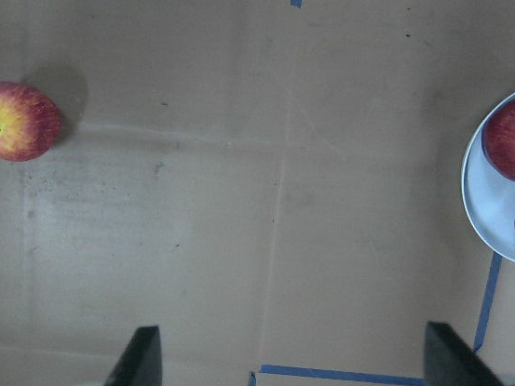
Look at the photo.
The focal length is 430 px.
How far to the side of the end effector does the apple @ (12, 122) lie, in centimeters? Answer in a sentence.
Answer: Taken left-right from the claw, the apple @ (12, 122) is located 21.7 cm to the left.
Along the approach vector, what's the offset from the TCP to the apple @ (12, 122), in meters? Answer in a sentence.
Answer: Depth-wise, along the approach, the apple @ (12, 122) lies in front of the fingers by 0.209 m.
